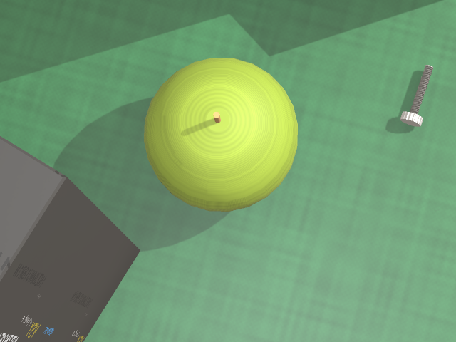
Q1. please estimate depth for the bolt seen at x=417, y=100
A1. about 581 mm

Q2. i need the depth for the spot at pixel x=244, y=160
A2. about 530 mm

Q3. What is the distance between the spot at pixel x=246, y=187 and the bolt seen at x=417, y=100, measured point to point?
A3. about 96 mm

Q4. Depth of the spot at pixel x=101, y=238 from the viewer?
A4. about 482 mm

